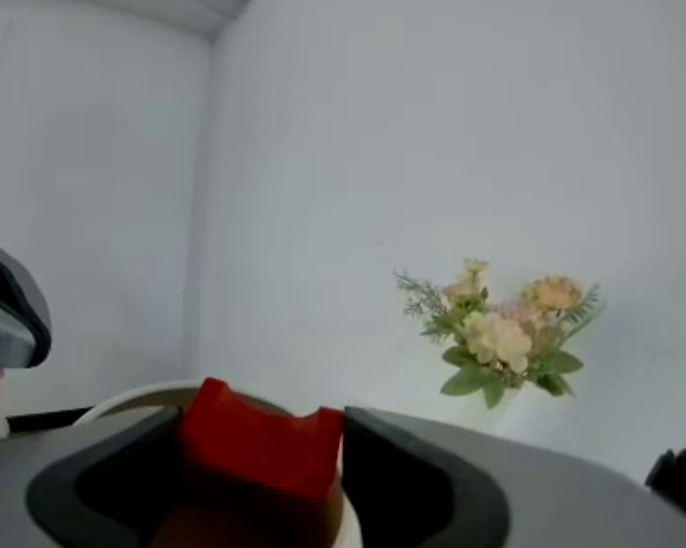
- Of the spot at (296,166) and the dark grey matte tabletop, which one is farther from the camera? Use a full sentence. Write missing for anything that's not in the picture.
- missing
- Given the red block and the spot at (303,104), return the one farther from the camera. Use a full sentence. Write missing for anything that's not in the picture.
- Comparing how far the red block and the spot at (303,104) are from the camera, the farther is the spot at (303,104).
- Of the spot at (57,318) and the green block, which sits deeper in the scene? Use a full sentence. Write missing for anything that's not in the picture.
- missing
